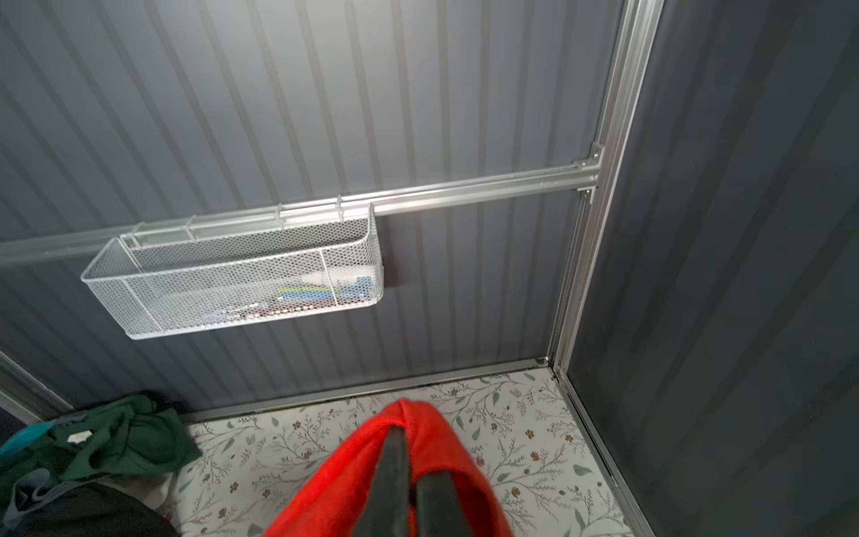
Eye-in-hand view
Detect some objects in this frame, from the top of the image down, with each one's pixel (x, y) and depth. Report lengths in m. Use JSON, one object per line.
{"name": "white wire mesh basket", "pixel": [191, 284], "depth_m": 0.416}
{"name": "green cloth", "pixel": [129, 437], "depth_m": 0.585}

